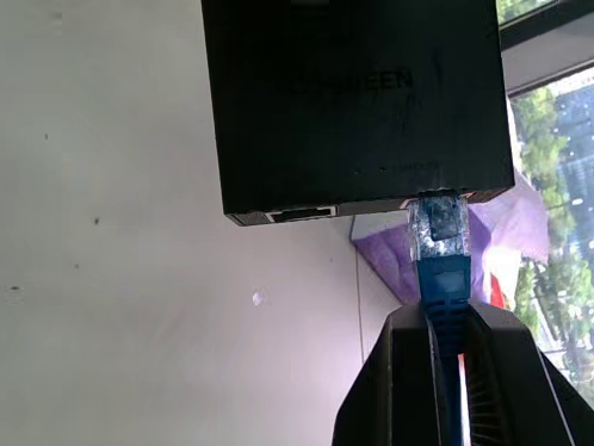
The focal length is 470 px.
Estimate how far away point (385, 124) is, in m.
0.09
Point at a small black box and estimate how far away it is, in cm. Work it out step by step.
Position in the image: (358, 106)
Edge pixels: (213, 114), (503, 84)
Apparent span = √((503 − 213)² + (114 − 84)²) = 292 px
True span ≈ 5.4 cm
Depth = focal length × true span / apparent span = 470 × 5.4 / 292 = 8.7 cm
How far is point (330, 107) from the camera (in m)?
0.08
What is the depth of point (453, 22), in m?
0.09
